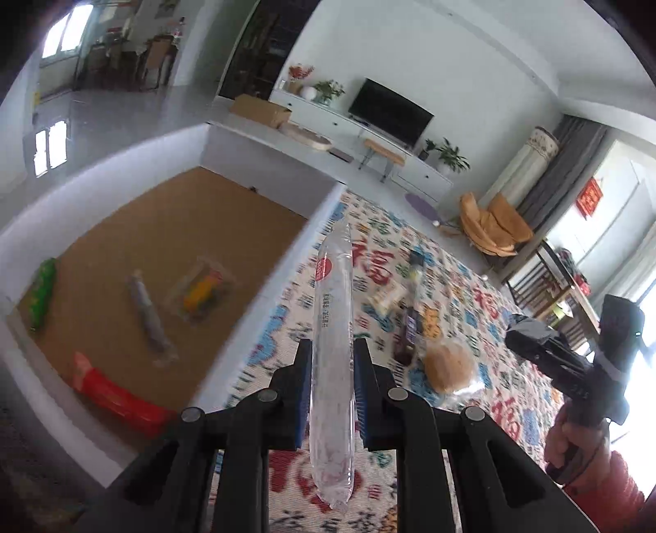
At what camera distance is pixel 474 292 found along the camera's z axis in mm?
623

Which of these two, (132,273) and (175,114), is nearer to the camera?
(132,273)

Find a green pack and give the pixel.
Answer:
(43,291)

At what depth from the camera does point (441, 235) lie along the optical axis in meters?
2.164

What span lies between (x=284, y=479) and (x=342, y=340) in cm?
18.5

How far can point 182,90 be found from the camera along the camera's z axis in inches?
92.65

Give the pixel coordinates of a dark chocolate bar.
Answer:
(406,332)

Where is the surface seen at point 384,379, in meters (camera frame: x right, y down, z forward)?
(0.020, 0.036, 0.088)

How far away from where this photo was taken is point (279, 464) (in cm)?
19.7

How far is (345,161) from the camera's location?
2423 millimetres

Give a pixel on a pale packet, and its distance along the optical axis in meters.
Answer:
(388, 295), 0.411 meters

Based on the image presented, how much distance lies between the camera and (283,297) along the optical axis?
0.337m

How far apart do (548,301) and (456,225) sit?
3.887 ft

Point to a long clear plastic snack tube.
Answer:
(332, 328)

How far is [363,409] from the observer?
75 millimetres

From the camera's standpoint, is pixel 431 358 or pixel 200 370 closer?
pixel 200 370

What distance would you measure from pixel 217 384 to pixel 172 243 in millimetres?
251

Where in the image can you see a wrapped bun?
(449,367)

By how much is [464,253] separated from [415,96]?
5.993 ft

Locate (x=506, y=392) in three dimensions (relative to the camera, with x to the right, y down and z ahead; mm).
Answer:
(380, 240, 414)

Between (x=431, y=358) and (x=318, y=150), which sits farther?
(x=318, y=150)

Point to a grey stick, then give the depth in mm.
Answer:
(150,316), 226 mm

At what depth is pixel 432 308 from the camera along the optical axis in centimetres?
47.6
